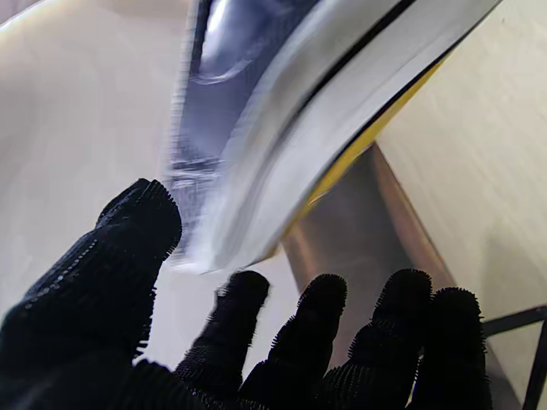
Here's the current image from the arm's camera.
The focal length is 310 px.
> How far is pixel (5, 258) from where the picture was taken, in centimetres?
53.5 centimetres
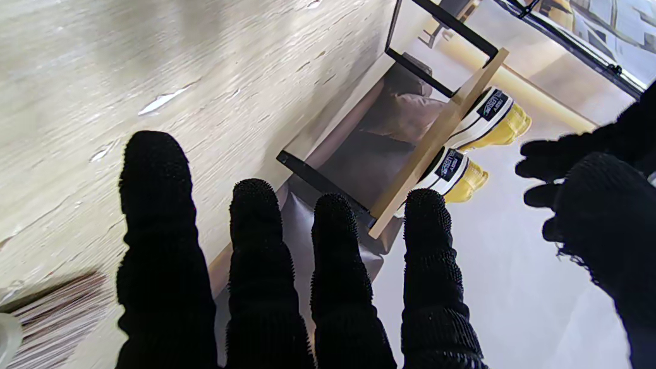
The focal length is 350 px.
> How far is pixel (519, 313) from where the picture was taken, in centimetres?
63.2 centimetres
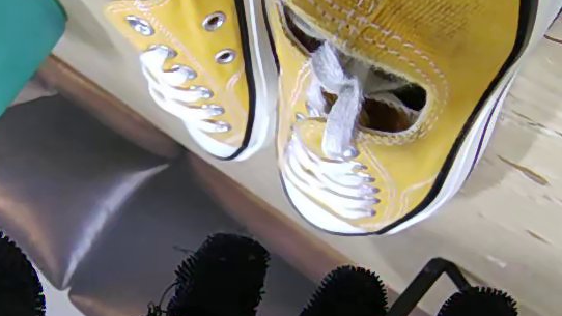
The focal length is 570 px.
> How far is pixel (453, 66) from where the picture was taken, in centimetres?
11.2 centimetres
